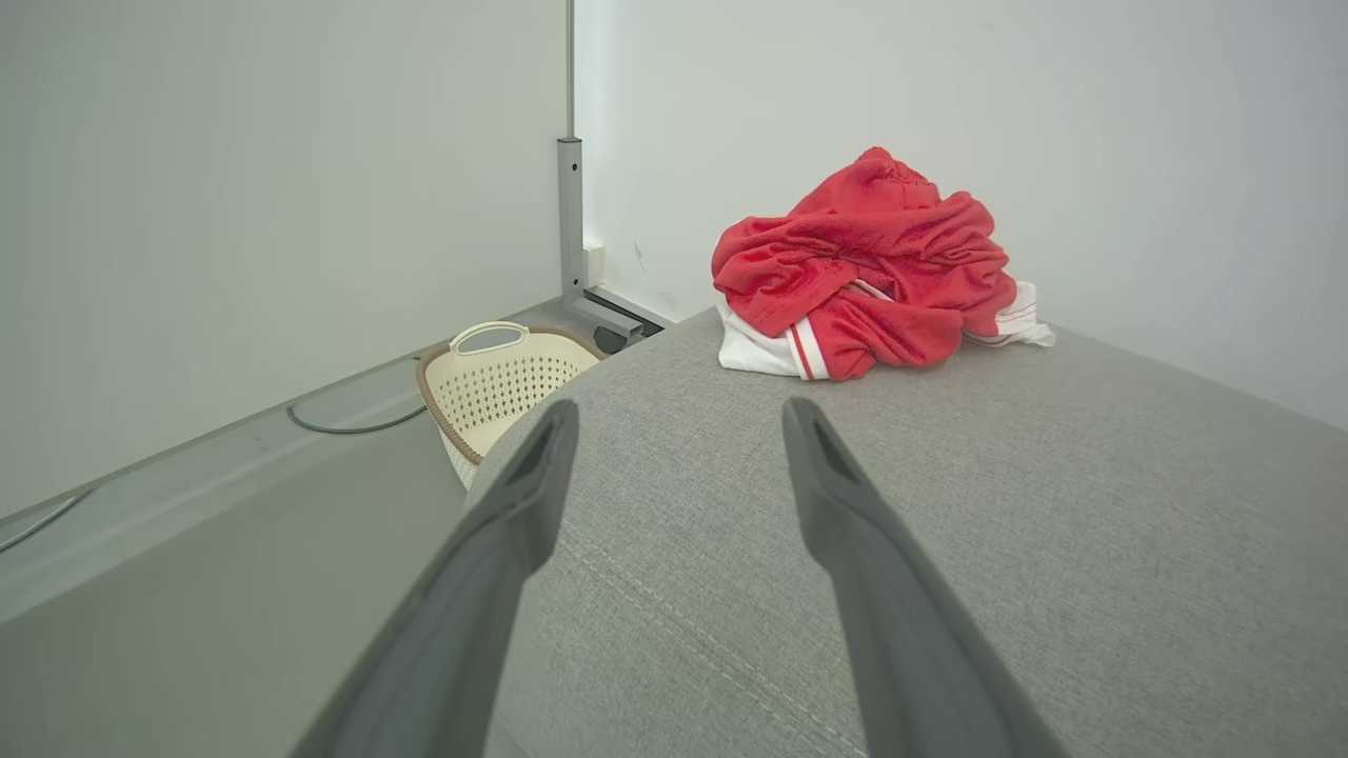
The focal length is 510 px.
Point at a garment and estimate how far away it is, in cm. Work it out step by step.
Position in the image: (864, 277)
Endpoints: (822, 183), (888, 364)
Size in pixels = sqrt((888 - 822)^2 + (364 - 183)^2) = 193 px
Physical size ≈ 13.8 cm
Distance from the camera = focal length * physical size / size in pixels = 510 * 13.8 / 193 = 36.5 cm
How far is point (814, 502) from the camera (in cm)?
8.4
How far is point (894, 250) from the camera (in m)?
0.348
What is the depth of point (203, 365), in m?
0.587
